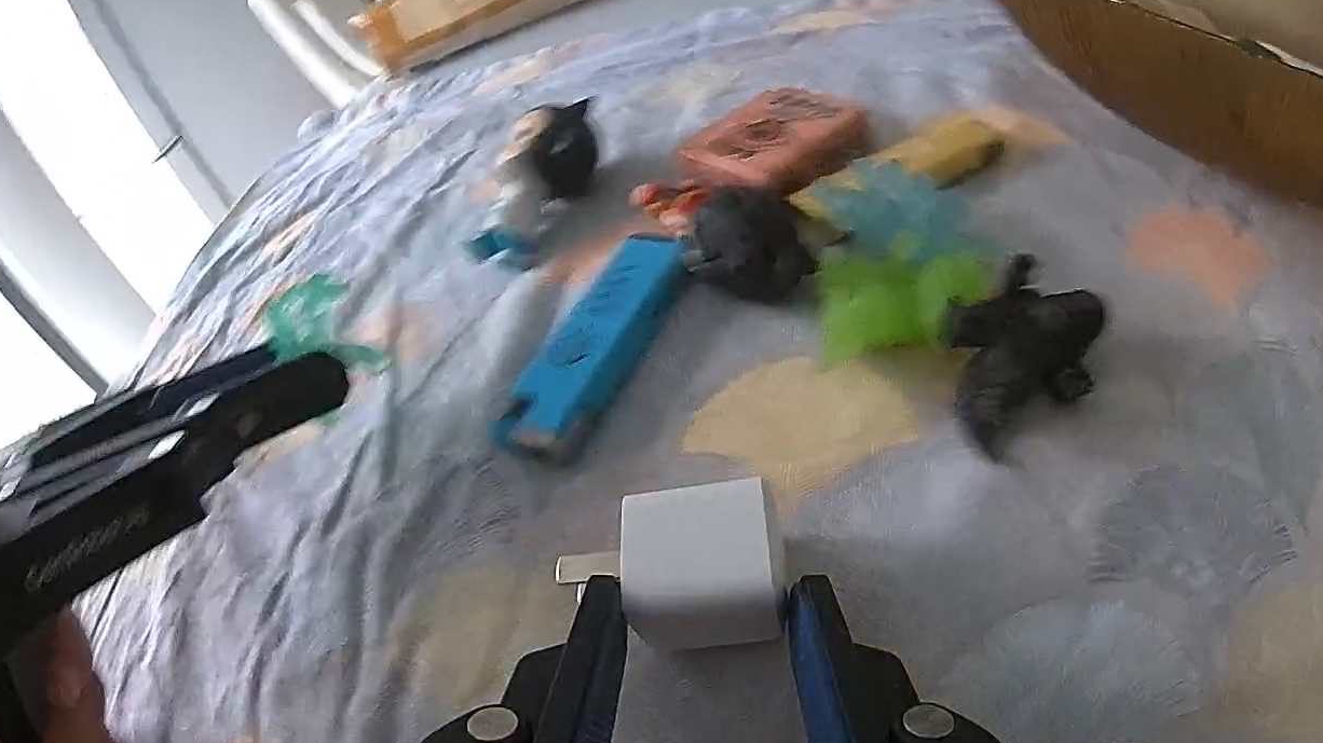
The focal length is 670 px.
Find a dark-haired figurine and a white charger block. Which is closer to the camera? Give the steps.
Dark-haired figurine: pixel (1032, 340), depth: about 13.7 cm
White charger block: pixel (703, 554), depth: about 11.7 cm
Depths: 11.7 < 13.7
Closer to the camera: white charger block
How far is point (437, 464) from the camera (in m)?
0.183
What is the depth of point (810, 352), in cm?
17.3
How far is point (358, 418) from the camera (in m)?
0.205
